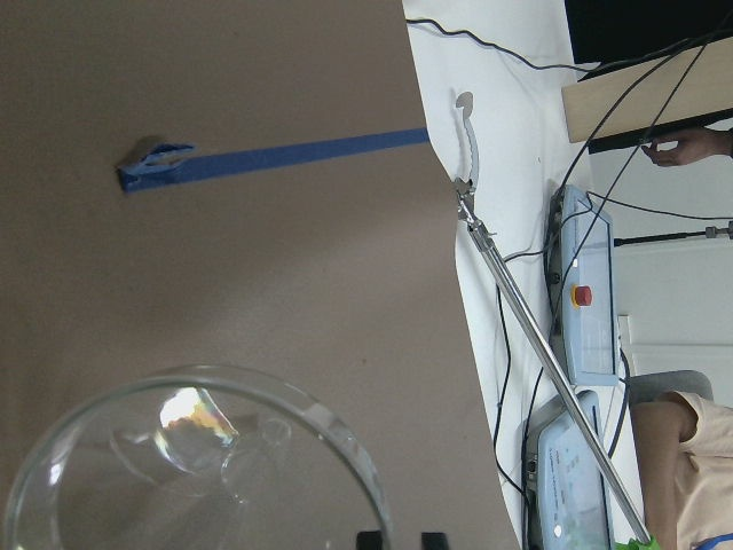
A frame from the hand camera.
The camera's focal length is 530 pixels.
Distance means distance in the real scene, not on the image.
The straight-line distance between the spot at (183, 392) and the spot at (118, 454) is 0.032 m.
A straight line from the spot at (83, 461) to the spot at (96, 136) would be 0.117 m long.
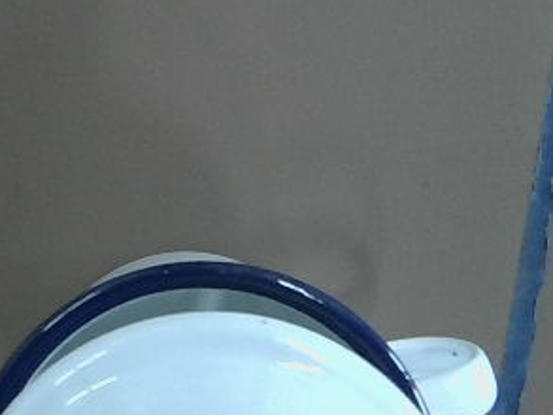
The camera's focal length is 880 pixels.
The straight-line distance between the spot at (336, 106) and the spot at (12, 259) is 0.124 m.
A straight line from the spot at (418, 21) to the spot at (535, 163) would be 0.064 m long.
